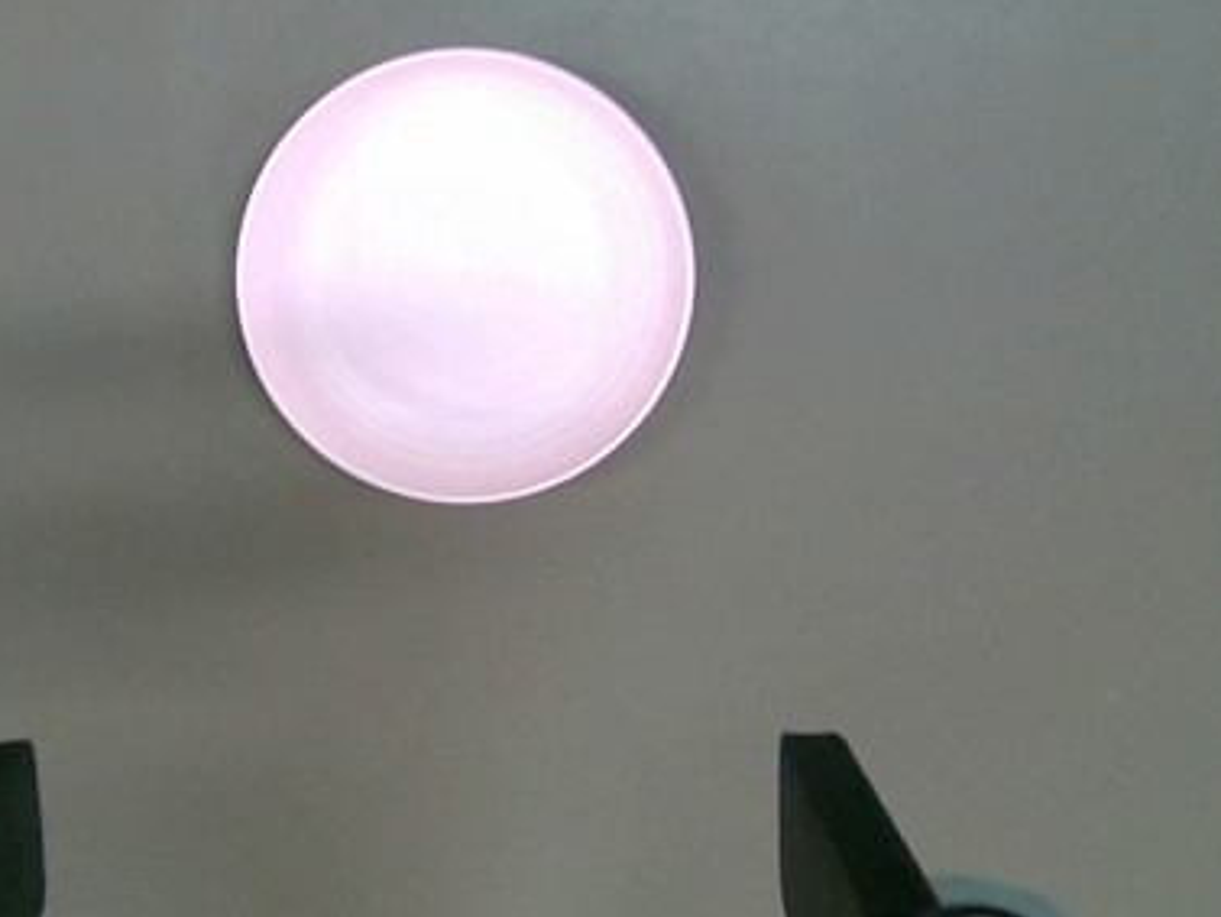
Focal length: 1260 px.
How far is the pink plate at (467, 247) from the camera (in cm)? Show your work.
True span: about 19.6 cm
Edge pixels: (238, 275), (691, 275)
Span in pixels = 691 - 238 = 453 px
Distance from the camera = focal length * true span / span in pixels = 1260 * 19.6 / 453 = 54.5 cm
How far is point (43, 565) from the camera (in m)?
0.58
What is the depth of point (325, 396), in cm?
55.9
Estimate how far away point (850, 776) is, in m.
0.13
